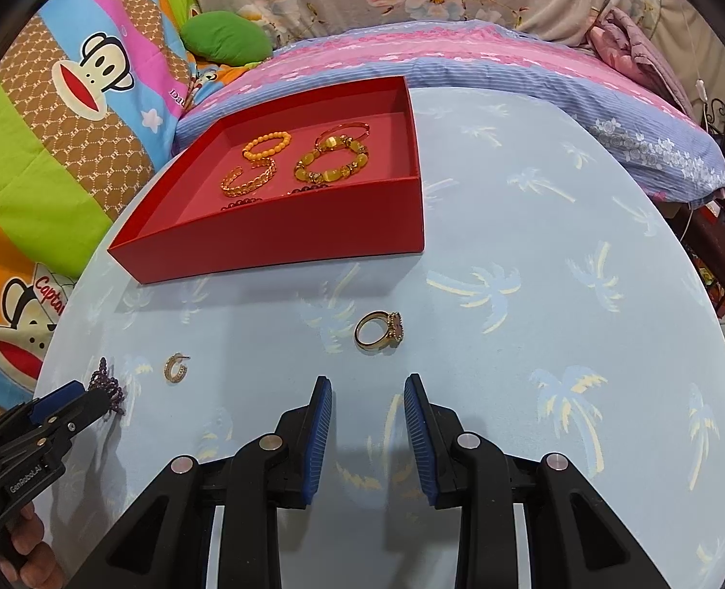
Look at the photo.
(1) Between the surface at (450,478) and the surface at (152,371), which is nearer the lens?
Solution: The surface at (450,478) is the nearer one.
(2) How far does the camera sit from the surface at (561,433), in cm?
Solution: Its depth is about 9.8 centimetres.
(3) Quick sanity check: the surface at (396,274) more than 22 centimetres out from the camera? Yes or no?
Solution: no
(4) Camera-to-surface at (502,254) range, in cm?
Solution: 15.8 centimetres.
(5) distance camera the surface at (273,287)
Answer in cm.
Solution: Estimated at 17.8 centimetres.
(6) Is the surface at (225,232) at less than 30 centimetres from the camera? Yes or no?
Solution: yes
